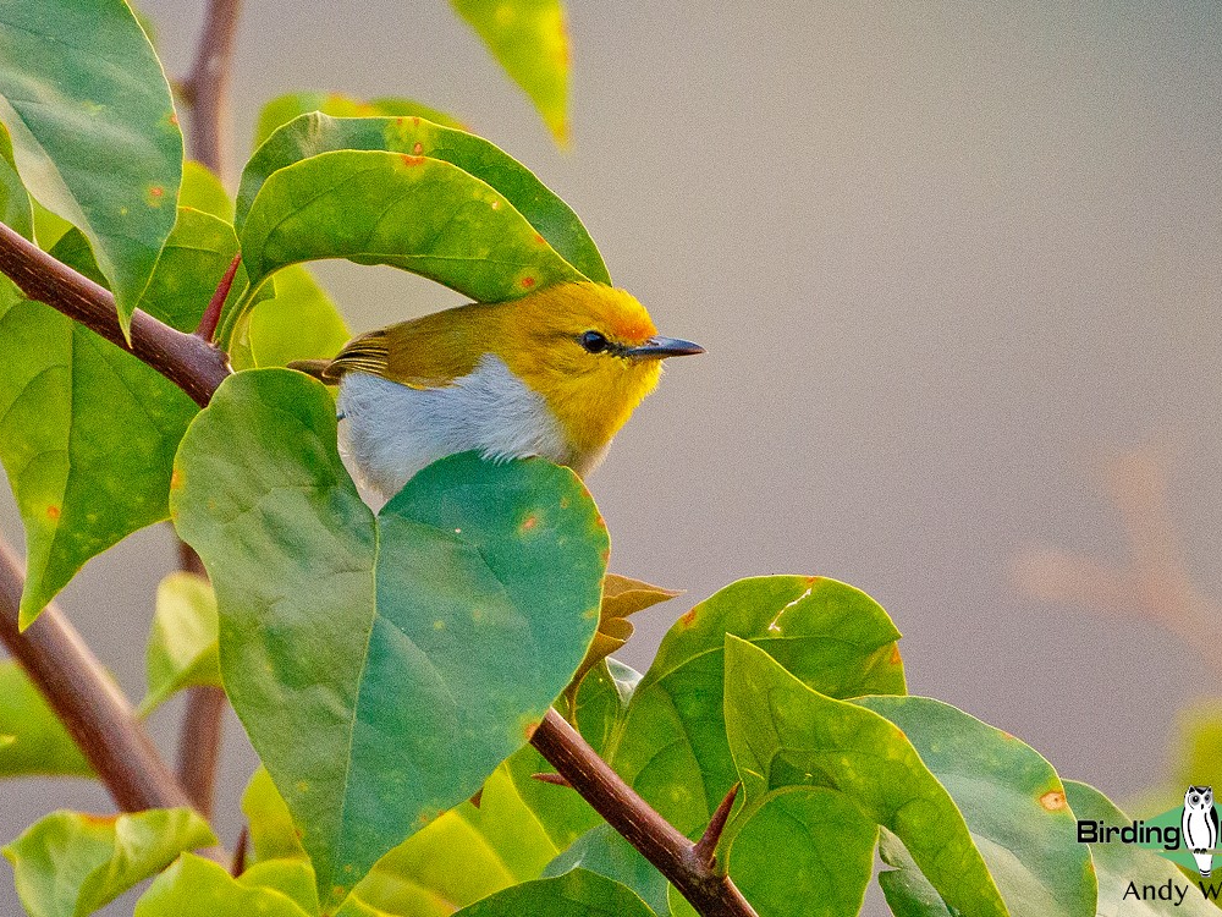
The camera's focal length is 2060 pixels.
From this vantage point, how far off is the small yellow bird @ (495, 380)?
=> Around 37.2cm.
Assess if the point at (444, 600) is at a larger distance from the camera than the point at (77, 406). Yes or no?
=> No
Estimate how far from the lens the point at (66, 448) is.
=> Close to 27.4cm.
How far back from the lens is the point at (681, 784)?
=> About 28.5cm.
